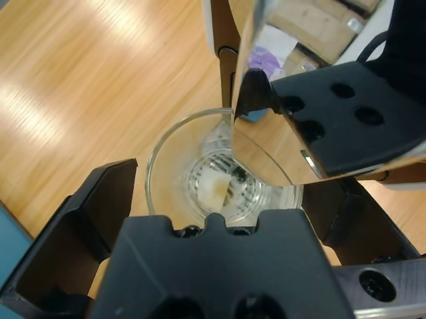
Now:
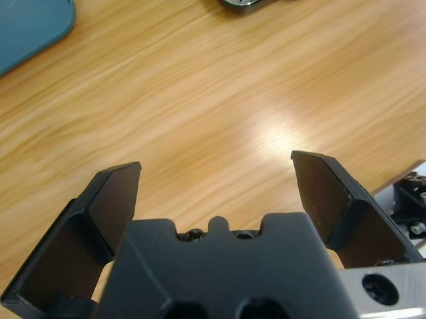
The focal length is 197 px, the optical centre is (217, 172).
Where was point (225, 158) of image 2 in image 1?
out of view
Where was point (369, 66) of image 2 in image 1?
out of view
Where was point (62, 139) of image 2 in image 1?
out of view
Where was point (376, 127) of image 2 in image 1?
out of view
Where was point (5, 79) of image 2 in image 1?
out of view
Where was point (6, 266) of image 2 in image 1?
out of view
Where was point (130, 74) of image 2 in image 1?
out of view
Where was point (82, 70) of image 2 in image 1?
out of view
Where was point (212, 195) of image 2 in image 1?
out of view
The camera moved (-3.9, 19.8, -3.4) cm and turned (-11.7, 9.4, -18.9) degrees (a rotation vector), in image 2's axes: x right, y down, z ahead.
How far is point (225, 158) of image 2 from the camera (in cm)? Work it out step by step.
Same point in image 1: out of view, so can't triangulate
Estimated depth: about 25.4 cm
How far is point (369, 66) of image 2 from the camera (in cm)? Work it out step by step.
Same point in image 1: out of view, so can't triangulate
Estimated depth: about 25.8 cm
